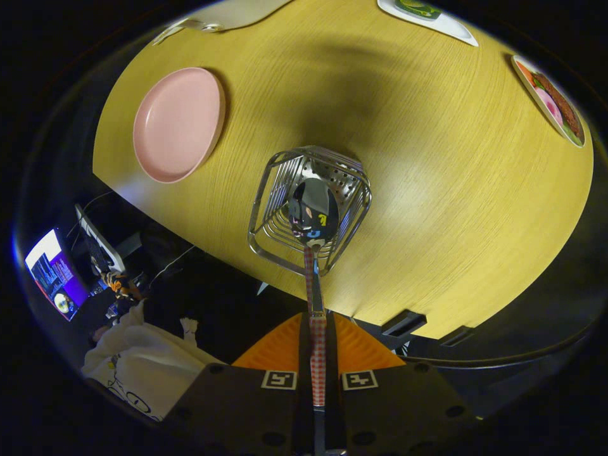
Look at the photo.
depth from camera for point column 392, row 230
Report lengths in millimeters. 222mm
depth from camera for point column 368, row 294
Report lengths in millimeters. 279mm
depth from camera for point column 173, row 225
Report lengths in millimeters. 344mm
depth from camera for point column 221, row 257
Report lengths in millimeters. 338mm
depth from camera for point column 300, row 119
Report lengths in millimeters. 195mm
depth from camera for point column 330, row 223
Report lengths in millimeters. 156mm
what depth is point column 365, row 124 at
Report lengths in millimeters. 179mm
